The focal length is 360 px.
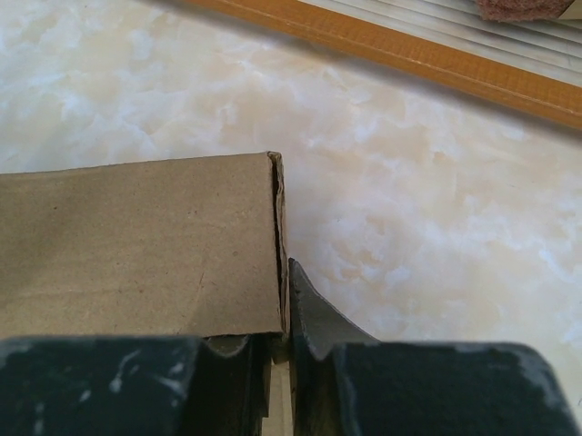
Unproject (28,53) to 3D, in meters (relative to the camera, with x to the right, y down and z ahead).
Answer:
(-0.168, -0.108, 0.226)

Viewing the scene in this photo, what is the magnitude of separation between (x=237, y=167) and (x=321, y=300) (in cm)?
4.4

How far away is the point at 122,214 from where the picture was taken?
86 millimetres

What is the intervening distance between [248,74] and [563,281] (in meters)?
0.202

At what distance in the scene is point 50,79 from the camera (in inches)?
8.62

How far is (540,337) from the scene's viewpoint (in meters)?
0.163

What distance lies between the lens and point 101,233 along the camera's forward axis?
83mm

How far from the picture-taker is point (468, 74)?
7.11 inches

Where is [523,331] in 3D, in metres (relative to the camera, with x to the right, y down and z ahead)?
(0.108, 0.052, 0.164)

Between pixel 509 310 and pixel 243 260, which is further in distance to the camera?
pixel 509 310

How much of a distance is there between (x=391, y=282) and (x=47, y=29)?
10.53 inches

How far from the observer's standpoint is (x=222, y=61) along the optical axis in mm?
219

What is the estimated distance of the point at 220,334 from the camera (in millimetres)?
75

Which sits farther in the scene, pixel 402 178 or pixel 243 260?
pixel 402 178

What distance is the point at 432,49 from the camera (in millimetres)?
186

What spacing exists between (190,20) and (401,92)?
0.470 feet

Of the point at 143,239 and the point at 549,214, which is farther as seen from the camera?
the point at 549,214
